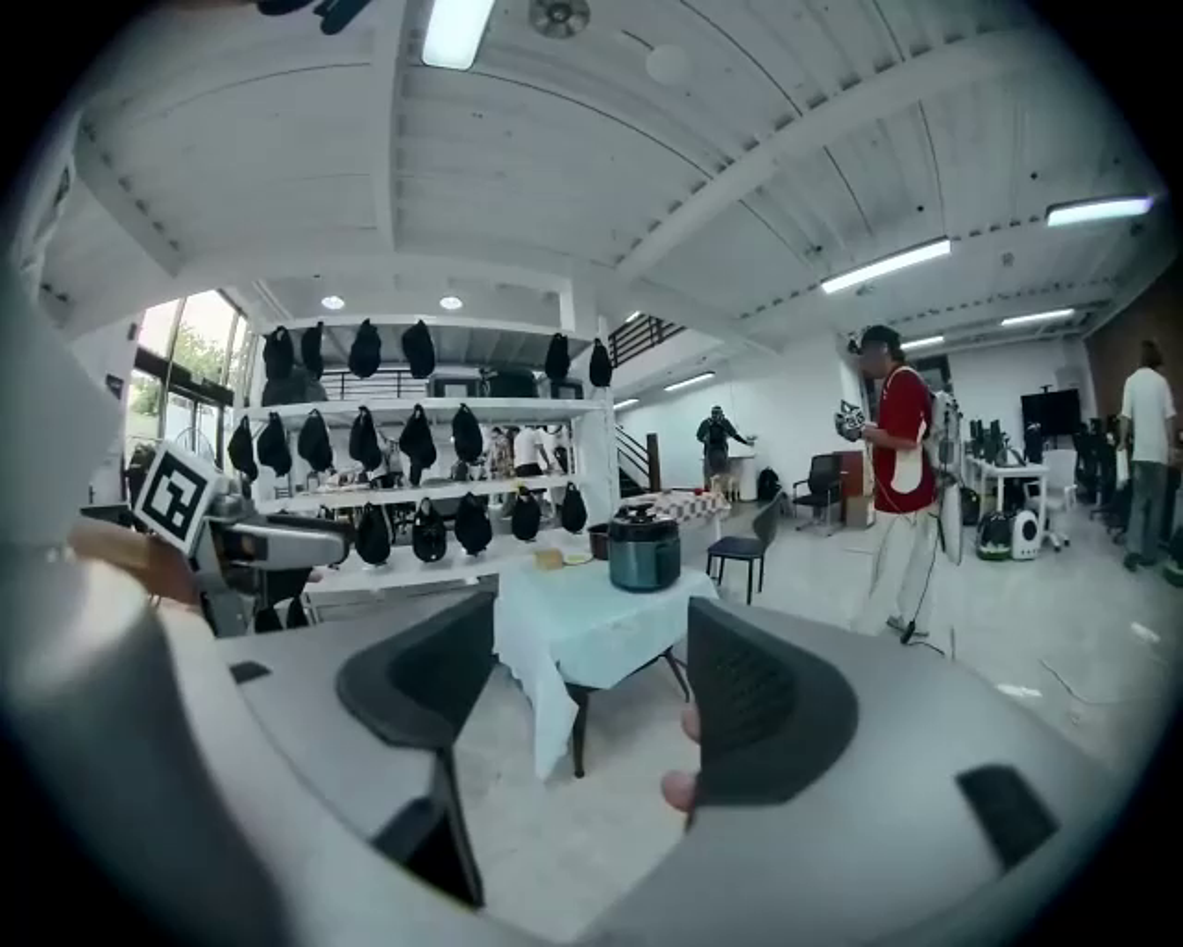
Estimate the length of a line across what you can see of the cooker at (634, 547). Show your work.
Actual span: about 23.9 cm
Edge pixels: (607, 547), (679, 547)
Span in pixels = 679 - 607 = 72 px
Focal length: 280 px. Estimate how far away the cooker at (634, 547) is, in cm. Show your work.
Depth = focal length * actual span / span in pixels = 280 * 23.9 / 72 = 92.9 cm
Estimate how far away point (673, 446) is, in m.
5.828
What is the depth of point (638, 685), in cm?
112.8
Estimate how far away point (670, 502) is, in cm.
206.0
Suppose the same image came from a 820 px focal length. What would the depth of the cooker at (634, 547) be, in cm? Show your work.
Depth = focal length * actual span / span in pixels = 820 * 23.9 / 72 = 272.2 cm
